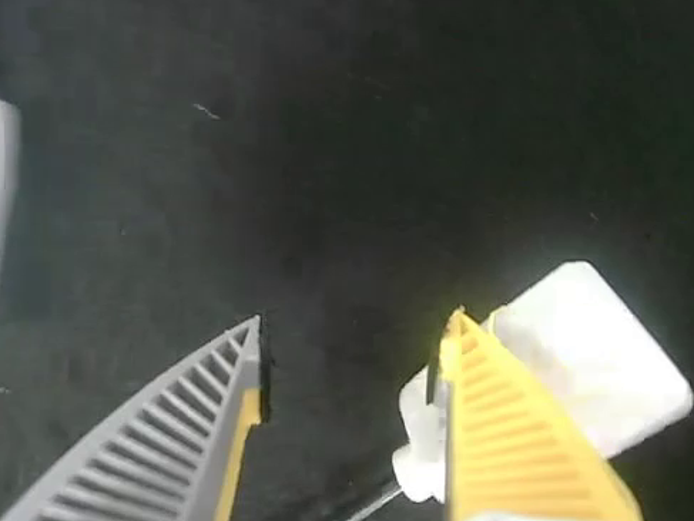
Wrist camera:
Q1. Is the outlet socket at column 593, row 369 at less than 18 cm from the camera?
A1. Yes

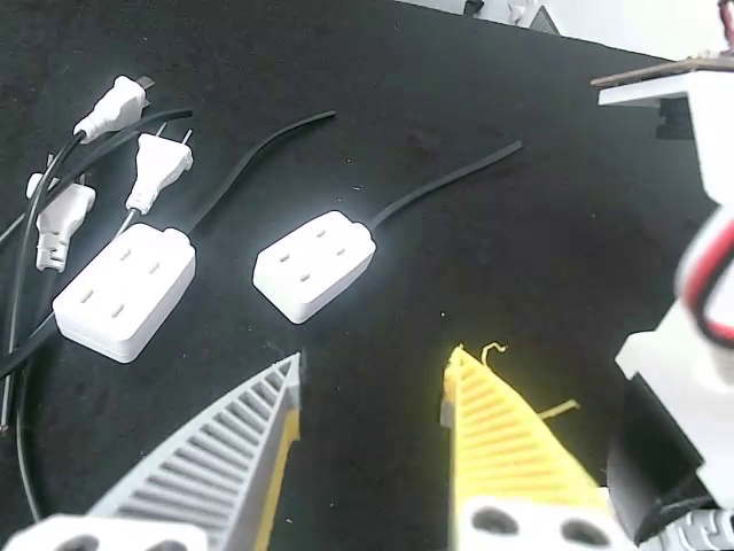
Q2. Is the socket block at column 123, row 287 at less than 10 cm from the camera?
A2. No

